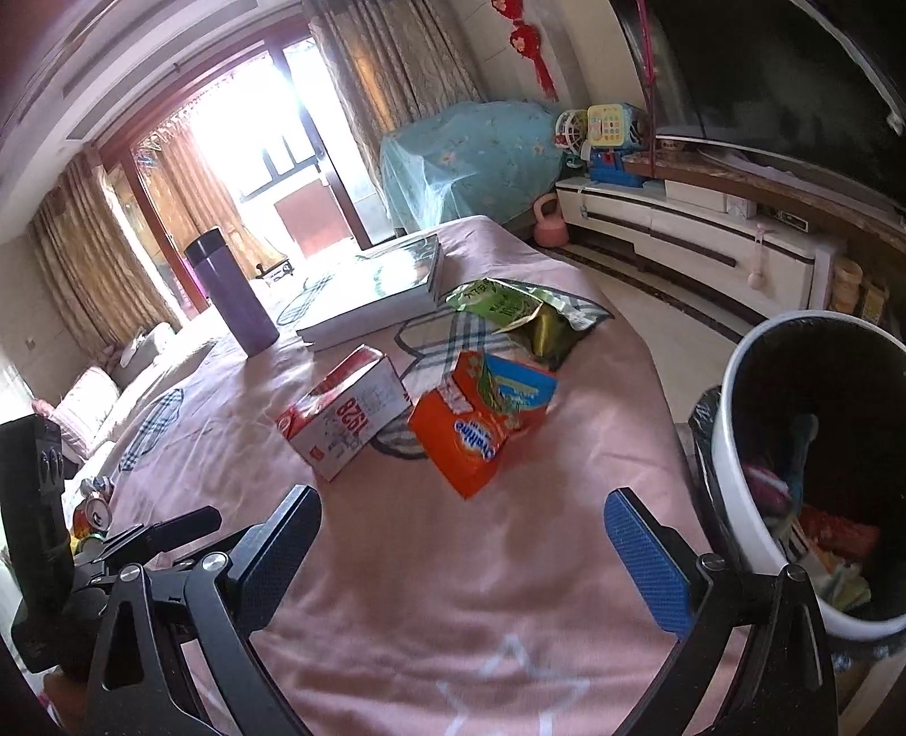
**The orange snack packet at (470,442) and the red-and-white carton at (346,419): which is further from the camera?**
Checking the orange snack packet at (470,442) against the red-and-white carton at (346,419), the farther from the camera turns out to be the red-and-white carton.

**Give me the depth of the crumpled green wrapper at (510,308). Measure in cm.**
The distance from the camera to the crumpled green wrapper at (510,308) is 24.9 centimeters.

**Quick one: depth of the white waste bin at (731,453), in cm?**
The white waste bin at (731,453) is at a depth of 11.1 centimeters.

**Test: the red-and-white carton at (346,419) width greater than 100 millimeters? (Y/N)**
N

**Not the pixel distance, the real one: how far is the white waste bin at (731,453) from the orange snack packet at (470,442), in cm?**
The straight-line distance between the white waste bin at (731,453) and the orange snack packet at (470,442) is 12.6 centimeters.

